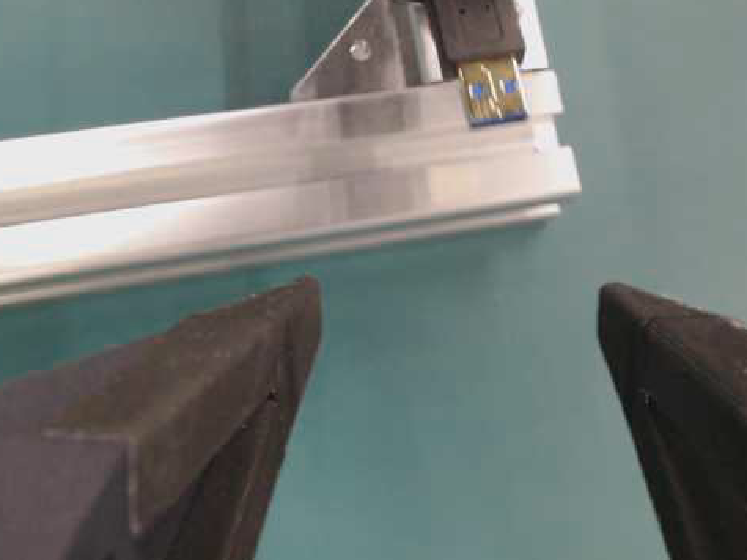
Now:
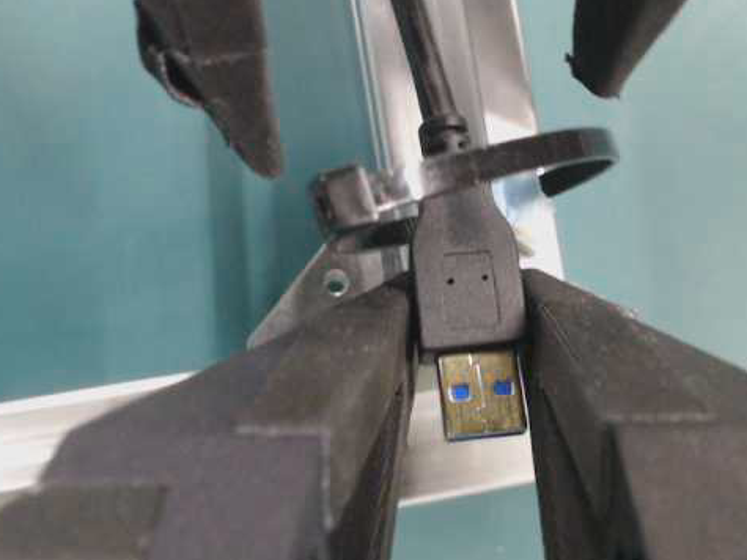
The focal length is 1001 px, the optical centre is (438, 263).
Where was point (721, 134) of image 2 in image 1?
out of view
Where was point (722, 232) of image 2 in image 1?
[673, 46]
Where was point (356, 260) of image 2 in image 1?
[377, 32]
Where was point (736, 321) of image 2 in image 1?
[687, 117]
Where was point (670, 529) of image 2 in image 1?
on the gripper
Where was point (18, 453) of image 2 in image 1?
[109, 170]
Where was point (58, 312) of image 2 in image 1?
[130, 97]
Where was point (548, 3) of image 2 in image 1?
out of view
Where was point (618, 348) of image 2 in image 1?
on the gripper
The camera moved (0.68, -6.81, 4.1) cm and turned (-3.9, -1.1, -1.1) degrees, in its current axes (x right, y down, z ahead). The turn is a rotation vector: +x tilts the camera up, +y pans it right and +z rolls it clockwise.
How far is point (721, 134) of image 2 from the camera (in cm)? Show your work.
Same point in image 1: out of view, so can't triangulate
Depth by eye ≈ 22.4 cm
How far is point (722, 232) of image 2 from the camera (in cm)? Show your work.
Same point in image 1: (673, 46)
Lens distortion: small
Without the rotation = (673, 46) rotated by (3.9, 1.1, 1.1) degrees = (703, -23)
Parallax in y = -23 − 232 = -255 px
Pixels from centre = -23 − 263 = -286 px
Depth = (focal length × move down − pixels from centre × move ahead) ÷ parallax = (1001 × (-6.81) − (-286) × 4.1) ÷ (-255) = (-6816.81 − (-1172.6)) ÷ (-255) = -5644.21 ÷ (-255) = 22.1 cm
